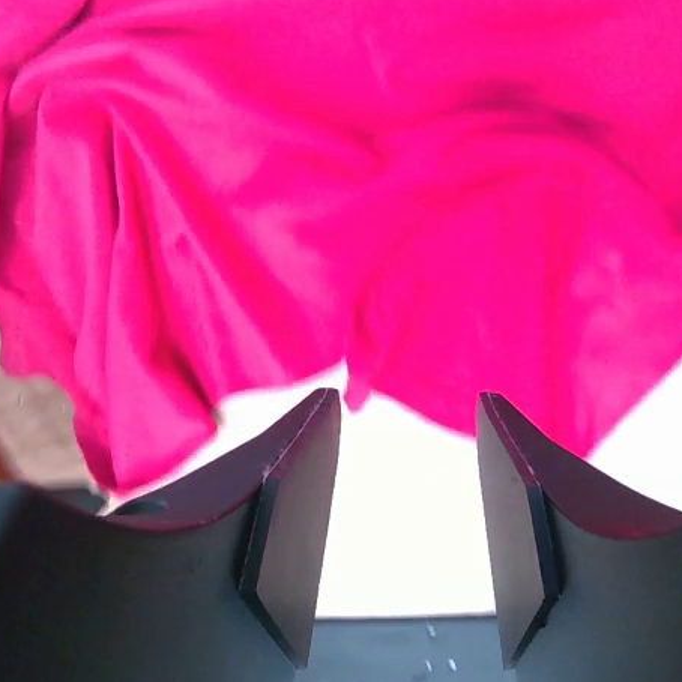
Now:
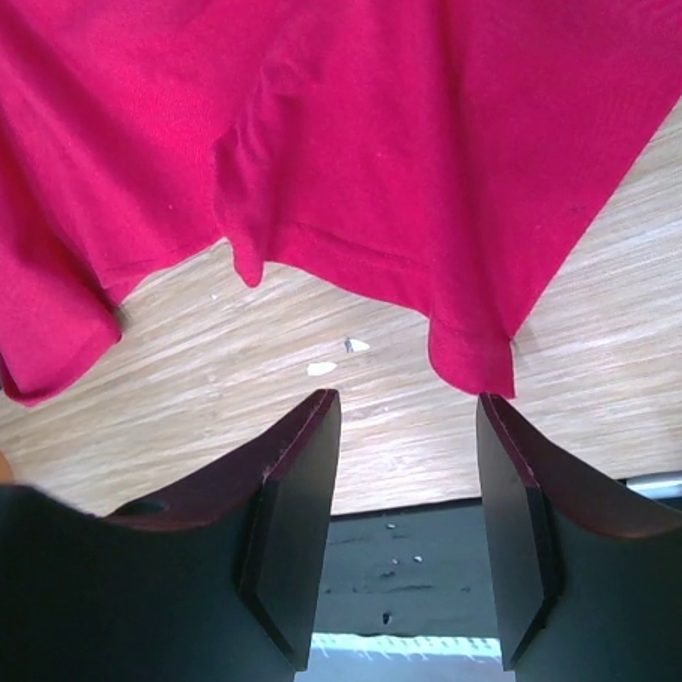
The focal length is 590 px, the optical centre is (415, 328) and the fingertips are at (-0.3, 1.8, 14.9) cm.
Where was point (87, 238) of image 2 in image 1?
[215, 359]
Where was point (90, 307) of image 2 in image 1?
[199, 413]
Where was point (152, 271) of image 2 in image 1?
[265, 391]
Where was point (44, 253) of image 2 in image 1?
[171, 365]
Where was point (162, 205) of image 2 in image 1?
[289, 342]
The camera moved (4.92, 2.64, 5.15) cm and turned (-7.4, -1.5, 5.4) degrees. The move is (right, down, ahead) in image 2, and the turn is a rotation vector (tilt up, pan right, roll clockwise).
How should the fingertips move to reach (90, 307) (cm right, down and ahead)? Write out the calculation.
Same point in image 1: (199, 413)
Lens distortion: small
With the camera's turn undone = (199, 413) rotated by (7.4, 1.5, -5.4) degrees = (224, 355)
Shift in x = 224 - 90 = 134 px
Pixels from centre = 224 - 415 = -191 px
Depth = (focal length * move right - pixels from centre * move ahead) / shift = (590 * 4.92 - (-191) * 5.15) / 134 = (2902.8 - (-983.65)) / 134 = 3886.45 / 134 = 29.0 cm
Right of the camera = (x - centre x) * depth / focal length = (90 - 415) * 29.0 / 590 = -16.0 cm
Down from the camera = (y - centre y) * depth / focal length = (307 - 328) * 29.0 / 590 = -1.0 cm
From the fingertips = (right, down, depth) - fingertips = (-16.0, -1.0, 29.0) - (-0.3, 1.8, 14.9) = (-15.7, -2.8, 14.1) cm
If I closed now, would that point be between the fingertips? no
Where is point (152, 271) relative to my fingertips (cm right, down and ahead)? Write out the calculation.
Same point in image 1: (265, 391)
Lens distortion: small
With the camera's turn undone = (265, 391) rotated by (7.4, 1.5, -5.4) degrees = (285, 327)
Shift in x = 285 - 152 = 133 px
Pixels from centre = 285 - 415 = -130 px
Depth = (focal length * move right - pixels from centre * move ahead) / shift = (590 * 4.92 - (-130) * 5.15) / 133 = (2902.8 - (-669.5)) / 133 = 3572.3 / 133 = 26.9 cm
Right of the camera = (x - centre x) * depth / focal length = (152 - 415) * 26.9 / 590 = -12.0 cm
Down from the camera = (y - centre y) * depth / focal length = (271 - 328) * 26.9 / 590 = -2.6 cm
From the fingertips = (right, down, depth) - fingertips = (-12.0, -2.6, 26.9) - (-0.3, 1.8, 14.9) = (-11.7, -4.4, 12.0) cm
If I closed now, would that point be between the fingertips? no
